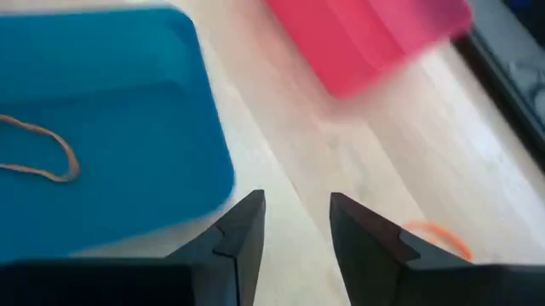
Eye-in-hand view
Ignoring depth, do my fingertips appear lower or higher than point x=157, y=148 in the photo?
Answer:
lower
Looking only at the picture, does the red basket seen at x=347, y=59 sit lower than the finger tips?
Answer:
no
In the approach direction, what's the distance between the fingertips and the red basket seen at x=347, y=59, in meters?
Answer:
0.123
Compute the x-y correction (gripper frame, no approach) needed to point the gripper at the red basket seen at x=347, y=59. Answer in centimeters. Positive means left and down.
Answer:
[-4.4, -5.0]
